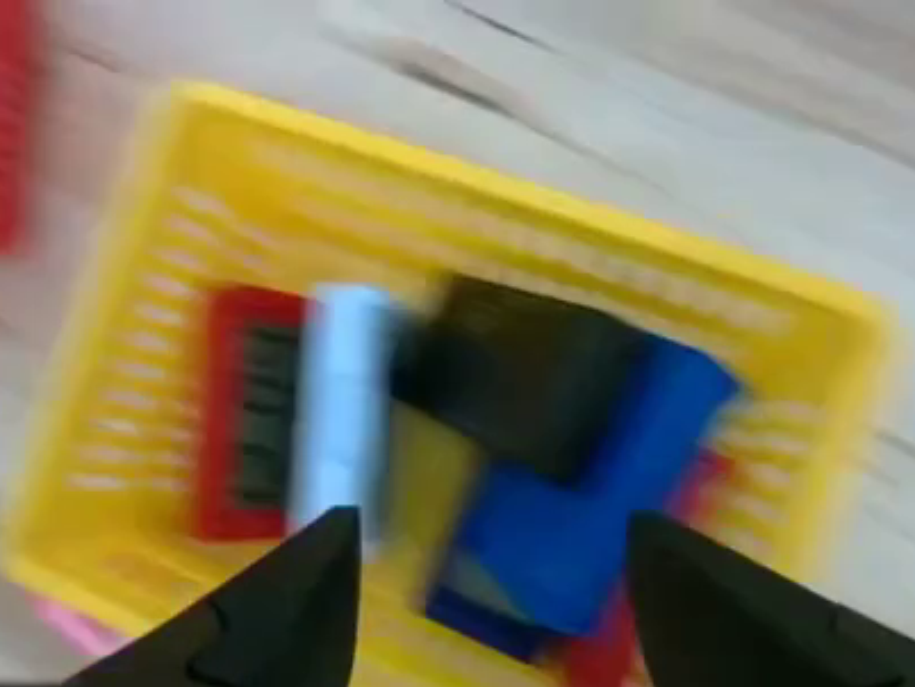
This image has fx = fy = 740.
Question: With a horizontal ruler's zero at the left edge of the photo, which has the larger reading, the blue block at [545, 531] or the red charger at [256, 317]?
Answer: the blue block

Question: Which side edge of the image does the red charger manage to be nearer to than the blue block at [545, 531], right or left?
Answer: left

Question: If each object's y is its pixel distance from the top edge of the image, which is farther from zero, the blue block at [545, 531] or the red charger?
Answer: the blue block

